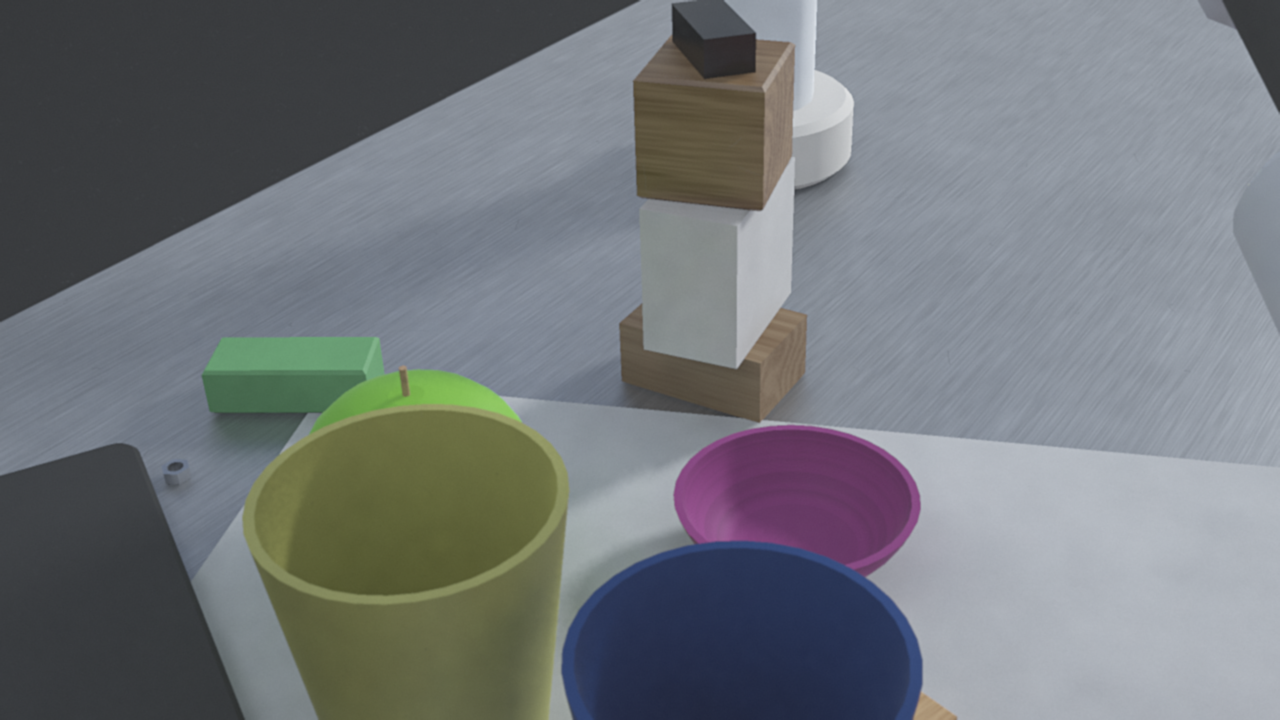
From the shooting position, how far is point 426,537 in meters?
0.43

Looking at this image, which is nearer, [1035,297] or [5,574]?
[5,574]

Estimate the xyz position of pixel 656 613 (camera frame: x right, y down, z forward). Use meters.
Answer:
(0.004, 0.065, 0.377)

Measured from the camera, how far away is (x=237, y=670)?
1.542ft

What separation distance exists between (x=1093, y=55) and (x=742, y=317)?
1.492ft

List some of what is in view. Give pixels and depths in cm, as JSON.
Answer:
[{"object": "block", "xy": [287, 372], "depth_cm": 58.2}]

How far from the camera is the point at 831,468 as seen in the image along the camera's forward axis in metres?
0.53

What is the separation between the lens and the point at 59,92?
2.96 meters

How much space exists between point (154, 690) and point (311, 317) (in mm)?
244

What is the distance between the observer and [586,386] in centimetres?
60.5

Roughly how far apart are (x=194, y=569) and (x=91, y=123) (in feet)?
8.31

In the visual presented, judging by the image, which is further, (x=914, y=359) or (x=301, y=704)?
(x=914, y=359)

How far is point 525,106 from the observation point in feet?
2.82

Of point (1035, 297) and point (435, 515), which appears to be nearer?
point (435, 515)

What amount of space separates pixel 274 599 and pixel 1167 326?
1.379ft

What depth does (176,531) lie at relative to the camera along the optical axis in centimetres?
53.2

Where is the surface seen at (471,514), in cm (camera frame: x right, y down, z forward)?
(-4.9, 4.5, 42.8)

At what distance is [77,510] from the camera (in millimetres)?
524
